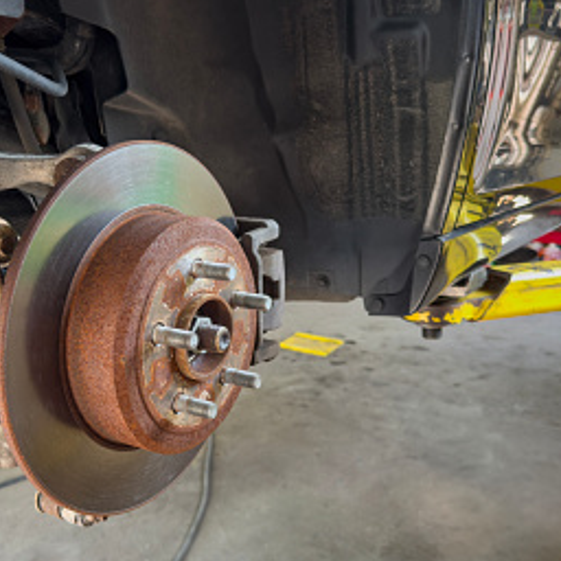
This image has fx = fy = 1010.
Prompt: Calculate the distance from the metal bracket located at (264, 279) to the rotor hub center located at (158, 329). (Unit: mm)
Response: Roughly 223 millimeters in a straight line.

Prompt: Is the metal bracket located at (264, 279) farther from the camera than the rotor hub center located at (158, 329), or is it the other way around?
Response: It would be the metal bracket.

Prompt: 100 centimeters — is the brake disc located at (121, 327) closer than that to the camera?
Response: yes

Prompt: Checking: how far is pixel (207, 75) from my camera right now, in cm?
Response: Depth: 120.5 centimeters.

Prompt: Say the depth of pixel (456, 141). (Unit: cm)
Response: 106.6 centimeters, roughly.

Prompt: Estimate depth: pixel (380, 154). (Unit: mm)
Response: About 1135 millimeters from the camera.

